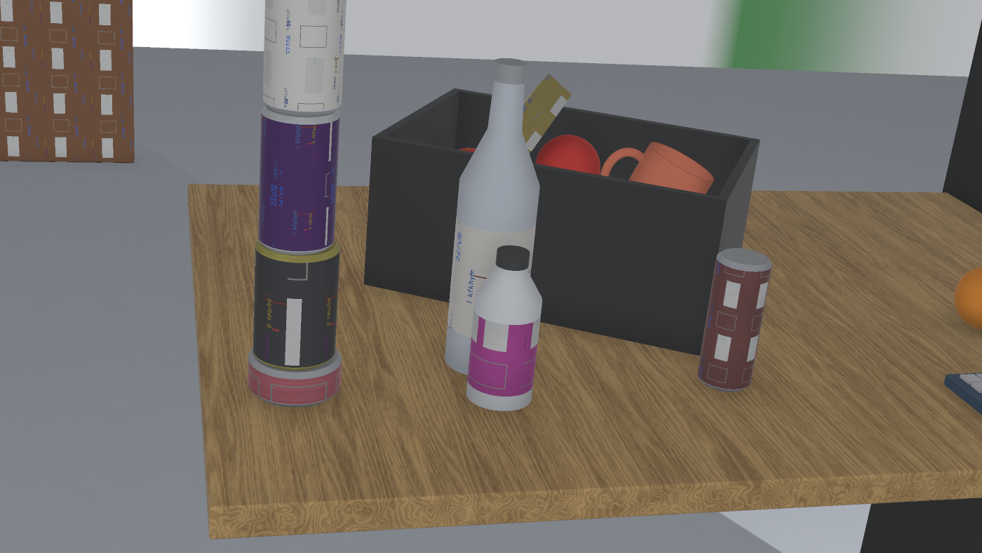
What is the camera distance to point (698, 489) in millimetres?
1111

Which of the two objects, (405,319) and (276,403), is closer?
(276,403)

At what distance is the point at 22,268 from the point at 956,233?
2.380 metres

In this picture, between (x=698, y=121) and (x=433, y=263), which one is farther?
(x=698, y=121)

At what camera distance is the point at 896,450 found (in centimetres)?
119.9

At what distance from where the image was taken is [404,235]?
1415 millimetres

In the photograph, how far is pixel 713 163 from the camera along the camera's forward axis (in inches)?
60.55

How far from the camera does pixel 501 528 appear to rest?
2404mm

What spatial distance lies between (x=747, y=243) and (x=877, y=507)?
2.397 ft

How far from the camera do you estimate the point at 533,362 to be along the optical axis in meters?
1.202

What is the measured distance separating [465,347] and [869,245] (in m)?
0.717

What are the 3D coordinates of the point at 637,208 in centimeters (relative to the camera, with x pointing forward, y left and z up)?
(132.1, -14.9, 6.9)

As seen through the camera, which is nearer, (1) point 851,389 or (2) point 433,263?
(1) point 851,389

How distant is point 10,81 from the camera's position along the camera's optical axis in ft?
13.128

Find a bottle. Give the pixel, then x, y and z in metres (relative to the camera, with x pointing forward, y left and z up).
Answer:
(491, 205), at (1.197, 0.000, 0.065)

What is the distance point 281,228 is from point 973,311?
802 mm

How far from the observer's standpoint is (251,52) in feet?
18.949

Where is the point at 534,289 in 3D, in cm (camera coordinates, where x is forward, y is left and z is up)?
(118.0, -3.9, -1.2)
